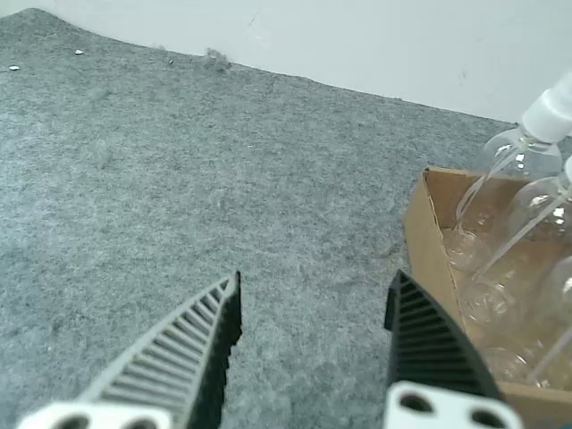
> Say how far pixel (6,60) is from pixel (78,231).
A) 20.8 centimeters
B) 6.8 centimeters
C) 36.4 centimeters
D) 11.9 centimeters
A
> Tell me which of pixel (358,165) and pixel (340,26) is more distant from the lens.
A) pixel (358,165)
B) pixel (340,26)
B
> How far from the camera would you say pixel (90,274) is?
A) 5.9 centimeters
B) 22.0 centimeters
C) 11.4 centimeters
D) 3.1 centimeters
B
